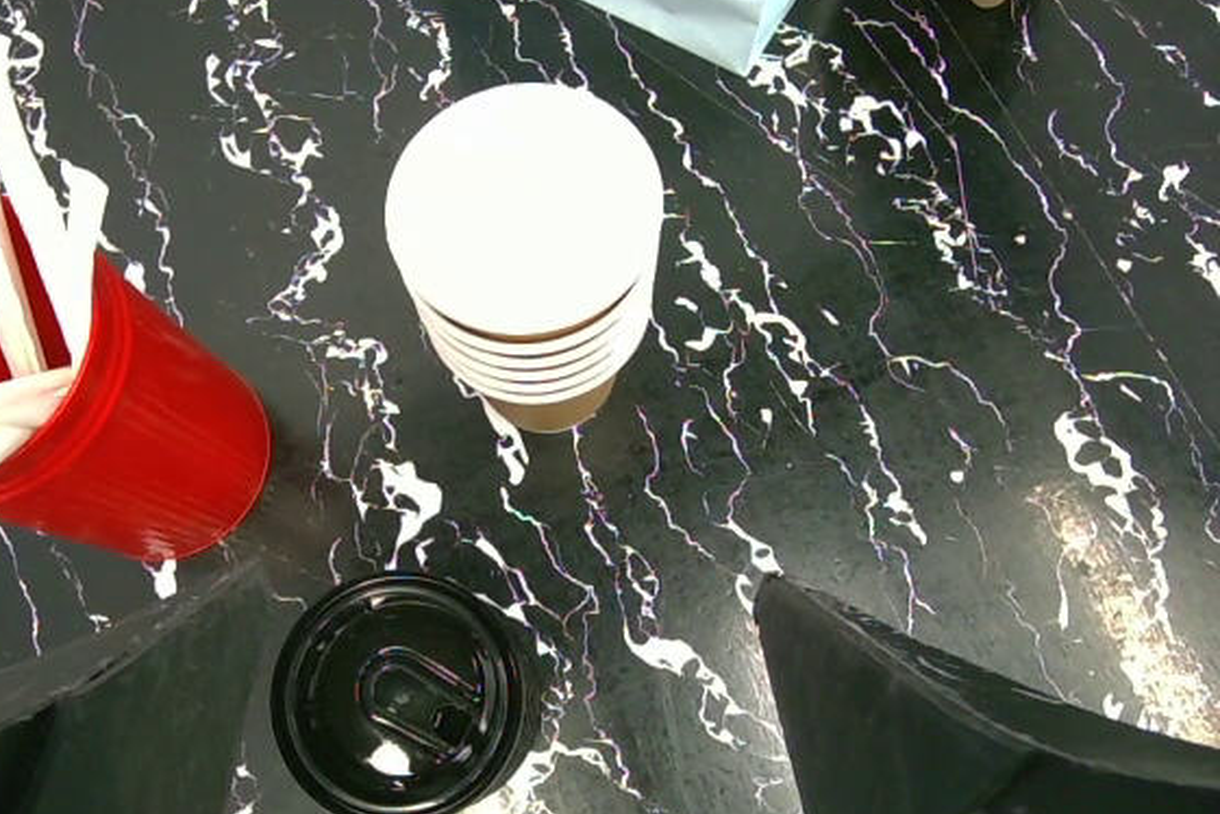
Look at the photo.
I'd like to know the width of the round black plastic lid. -> Looks like 8.8 cm.
How far does the camera sit from the round black plastic lid? -> Approximately 31.5 cm.
Camera distance of the red plastic cup? -> Somewhere near 32.0 cm.
